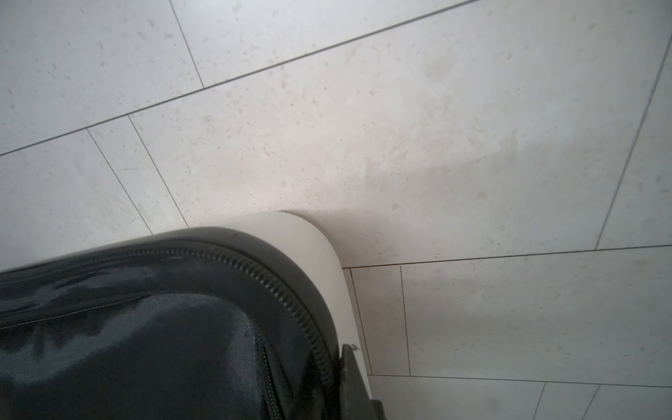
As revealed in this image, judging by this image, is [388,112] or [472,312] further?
[472,312]

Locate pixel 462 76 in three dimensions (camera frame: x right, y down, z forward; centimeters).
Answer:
(7.1, -7.2, 12.0)

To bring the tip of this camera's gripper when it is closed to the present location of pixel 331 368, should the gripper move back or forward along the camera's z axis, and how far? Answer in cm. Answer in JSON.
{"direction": "back", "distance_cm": 2.1}

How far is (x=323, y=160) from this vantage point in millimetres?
154

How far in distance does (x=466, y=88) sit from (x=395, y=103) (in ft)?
0.116

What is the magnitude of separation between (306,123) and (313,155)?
19 mm

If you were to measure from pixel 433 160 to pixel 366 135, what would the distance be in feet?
0.138

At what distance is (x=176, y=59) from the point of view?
144mm

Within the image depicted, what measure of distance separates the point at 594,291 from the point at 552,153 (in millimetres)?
101

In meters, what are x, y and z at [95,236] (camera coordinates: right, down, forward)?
(-0.225, 0.008, 0.232)

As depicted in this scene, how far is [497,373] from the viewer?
0.210 metres

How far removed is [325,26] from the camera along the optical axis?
122 millimetres

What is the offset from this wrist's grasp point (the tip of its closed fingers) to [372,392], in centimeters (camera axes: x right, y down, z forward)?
(5.5, 11.8, 16.2)

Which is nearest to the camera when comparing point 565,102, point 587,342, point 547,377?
point 565,102

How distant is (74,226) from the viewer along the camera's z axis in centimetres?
23.1

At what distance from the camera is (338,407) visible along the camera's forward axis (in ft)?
0.239

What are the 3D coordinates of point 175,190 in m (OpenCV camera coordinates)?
(-0.119, -0.027, 0.190)

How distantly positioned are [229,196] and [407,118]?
5.32 inches

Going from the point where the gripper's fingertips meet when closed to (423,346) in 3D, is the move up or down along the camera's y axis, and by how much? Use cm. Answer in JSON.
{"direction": "down", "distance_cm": 5.0}

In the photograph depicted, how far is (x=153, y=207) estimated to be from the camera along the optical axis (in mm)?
202

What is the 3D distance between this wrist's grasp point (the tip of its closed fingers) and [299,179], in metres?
0.108

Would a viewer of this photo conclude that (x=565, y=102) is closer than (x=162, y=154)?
Yes

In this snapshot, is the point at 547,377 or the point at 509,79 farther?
the point at 547,377

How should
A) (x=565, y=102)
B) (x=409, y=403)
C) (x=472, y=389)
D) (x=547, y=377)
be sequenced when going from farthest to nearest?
(x=409, y=403)
(x=472, y=389)
(x=547, y=377)
(x=565, y=102)

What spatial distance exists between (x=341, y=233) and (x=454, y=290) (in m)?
0.096

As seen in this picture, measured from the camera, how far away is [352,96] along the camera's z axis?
0.440ft

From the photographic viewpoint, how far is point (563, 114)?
118 millimetres
